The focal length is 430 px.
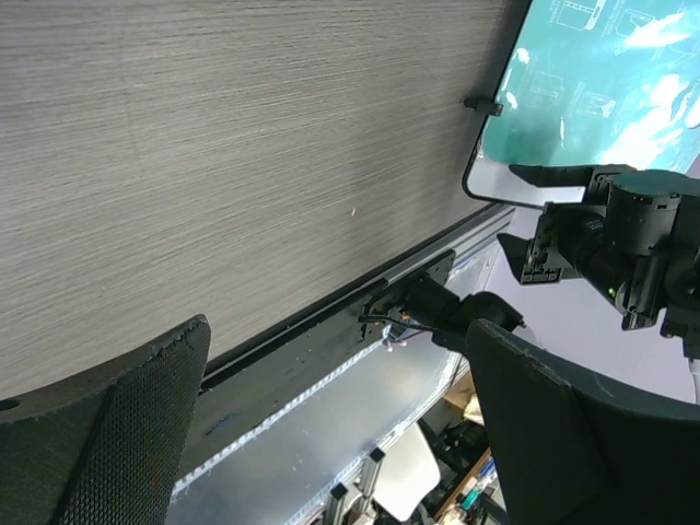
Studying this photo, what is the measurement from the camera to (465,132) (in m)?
0.509

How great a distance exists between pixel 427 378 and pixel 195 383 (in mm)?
859

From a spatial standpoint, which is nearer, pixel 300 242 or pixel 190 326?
pixel 190 326

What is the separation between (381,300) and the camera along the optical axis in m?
0.553

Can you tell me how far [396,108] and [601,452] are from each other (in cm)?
36.3

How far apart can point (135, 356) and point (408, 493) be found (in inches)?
73.56

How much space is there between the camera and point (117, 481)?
0.085m

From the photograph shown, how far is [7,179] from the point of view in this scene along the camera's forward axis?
0.203 metres

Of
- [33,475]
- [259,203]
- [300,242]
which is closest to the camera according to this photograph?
[33,475]

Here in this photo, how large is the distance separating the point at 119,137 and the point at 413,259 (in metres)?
0.416

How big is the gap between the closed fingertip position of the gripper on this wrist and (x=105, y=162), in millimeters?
170

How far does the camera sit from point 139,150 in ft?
0.790

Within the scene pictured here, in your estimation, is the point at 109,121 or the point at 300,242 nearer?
the point at 109,121

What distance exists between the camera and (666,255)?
1.113 feet

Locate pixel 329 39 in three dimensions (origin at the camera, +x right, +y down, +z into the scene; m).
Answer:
(-0.015, -0.157, 0.298)

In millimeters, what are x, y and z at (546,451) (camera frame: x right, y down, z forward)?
(41, 39, 90)

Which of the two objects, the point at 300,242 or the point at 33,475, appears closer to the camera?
the point at 33,475

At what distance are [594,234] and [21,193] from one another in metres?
0.442

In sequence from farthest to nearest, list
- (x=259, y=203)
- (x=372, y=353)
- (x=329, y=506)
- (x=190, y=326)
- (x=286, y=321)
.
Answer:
1. (x=329, y=506)
2. (x=372, y=353)
3. (x=286, y=321)
4. (x=259, y=203)
5. (x=190, y=326)

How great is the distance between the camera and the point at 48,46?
189mm

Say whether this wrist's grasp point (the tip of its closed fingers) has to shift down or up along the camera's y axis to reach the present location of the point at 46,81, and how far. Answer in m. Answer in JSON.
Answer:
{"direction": "up", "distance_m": 0.102}

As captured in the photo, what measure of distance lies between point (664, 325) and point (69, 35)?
1.448 ft

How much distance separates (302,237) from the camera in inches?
15.21

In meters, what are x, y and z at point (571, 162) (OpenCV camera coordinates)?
(0.269, -0.125, 0.521)

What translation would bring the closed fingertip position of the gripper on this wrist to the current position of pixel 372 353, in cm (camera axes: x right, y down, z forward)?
(3.5, 11.4, 48.9)

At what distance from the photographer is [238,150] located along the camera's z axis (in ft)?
0.952

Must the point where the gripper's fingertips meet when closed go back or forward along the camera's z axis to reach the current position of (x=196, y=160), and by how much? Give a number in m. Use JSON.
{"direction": "forward", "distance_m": 0.121}
